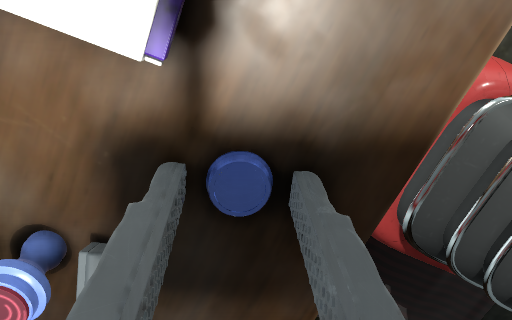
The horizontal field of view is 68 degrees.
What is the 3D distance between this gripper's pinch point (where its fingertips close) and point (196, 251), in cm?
4.3

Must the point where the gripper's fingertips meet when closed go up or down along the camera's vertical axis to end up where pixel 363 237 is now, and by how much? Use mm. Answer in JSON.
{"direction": "down", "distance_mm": 27}

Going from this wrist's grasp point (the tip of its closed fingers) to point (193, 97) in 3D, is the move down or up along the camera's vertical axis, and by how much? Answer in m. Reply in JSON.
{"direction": "up", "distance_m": 0.036}

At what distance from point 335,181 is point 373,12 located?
7.3 cm

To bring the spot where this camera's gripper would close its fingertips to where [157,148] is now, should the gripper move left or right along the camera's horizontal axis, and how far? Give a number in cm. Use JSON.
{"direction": "left", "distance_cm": 3.5}

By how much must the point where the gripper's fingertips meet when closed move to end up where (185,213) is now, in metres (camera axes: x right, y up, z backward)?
(-0.025, -0.014, -0.009)

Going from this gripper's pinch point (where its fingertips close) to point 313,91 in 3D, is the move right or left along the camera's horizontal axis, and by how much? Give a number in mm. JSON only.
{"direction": "right", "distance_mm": 31}

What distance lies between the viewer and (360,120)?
164mm

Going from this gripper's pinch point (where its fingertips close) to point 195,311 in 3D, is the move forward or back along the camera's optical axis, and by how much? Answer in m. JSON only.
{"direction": "forward", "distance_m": 0.031}

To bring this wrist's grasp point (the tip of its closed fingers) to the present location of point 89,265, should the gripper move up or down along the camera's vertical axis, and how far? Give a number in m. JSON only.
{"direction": "down", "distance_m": 0.033}

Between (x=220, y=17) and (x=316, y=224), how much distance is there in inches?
3.35

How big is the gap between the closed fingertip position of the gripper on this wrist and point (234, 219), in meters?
0.021

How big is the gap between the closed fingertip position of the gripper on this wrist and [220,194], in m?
0.009

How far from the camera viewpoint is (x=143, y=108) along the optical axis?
0.517 ft

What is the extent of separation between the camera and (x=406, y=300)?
3.833 ft

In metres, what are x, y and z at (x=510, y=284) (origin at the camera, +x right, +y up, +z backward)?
(0.446, -0.218, -0.670)

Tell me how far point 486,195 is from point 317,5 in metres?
0.673

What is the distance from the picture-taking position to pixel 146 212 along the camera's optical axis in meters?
0.121

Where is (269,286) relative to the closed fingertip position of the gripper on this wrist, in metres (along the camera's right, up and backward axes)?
(0.014, -0.054, -0.027)

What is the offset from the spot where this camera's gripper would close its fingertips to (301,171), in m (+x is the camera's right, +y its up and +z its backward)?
(0.028, 0.006, -0.004)
